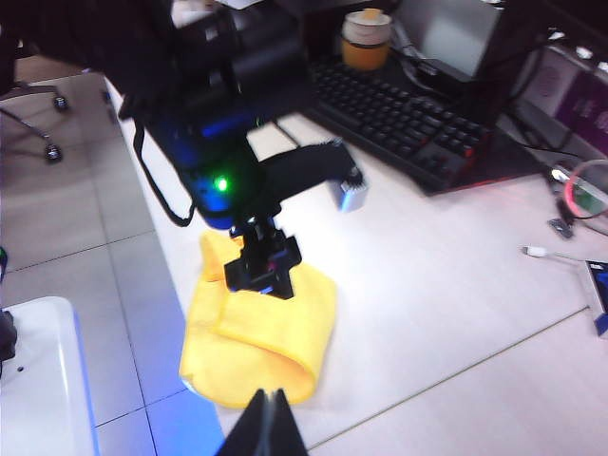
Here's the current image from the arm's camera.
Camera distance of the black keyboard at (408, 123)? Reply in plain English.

In this image, the depth of the black keyboard at (408, 123) is roughly 26.9 inches.

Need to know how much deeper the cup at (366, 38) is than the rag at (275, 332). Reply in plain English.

The front-to-back separation from the rag at (275, 332) back to the cup at (366, 38) is 12.9 inches.

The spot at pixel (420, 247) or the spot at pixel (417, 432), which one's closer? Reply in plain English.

Of the spot at pixel (417, 432) and the spot at pixel (420, 247), nearest the camera position is the spot at pixel (417, 432).

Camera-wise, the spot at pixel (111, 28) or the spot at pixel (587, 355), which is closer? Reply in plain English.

Between the spot at pixel (111, 28) and the spot at pixel (587, 355), the lens is nearest to the spot at pixel (111, 28).

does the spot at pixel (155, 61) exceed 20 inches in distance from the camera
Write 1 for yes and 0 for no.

0

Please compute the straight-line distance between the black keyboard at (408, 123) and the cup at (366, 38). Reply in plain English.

The cup at (366, 38) lies at a distance from the black keyboard at (408, 123) of about 7.5 inches.

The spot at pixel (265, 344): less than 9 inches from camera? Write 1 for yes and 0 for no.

0

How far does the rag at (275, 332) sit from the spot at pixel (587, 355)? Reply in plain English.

The distance of the spot at pixel (587, 355) from the rag at (275, 332) is about 13.6 inches.

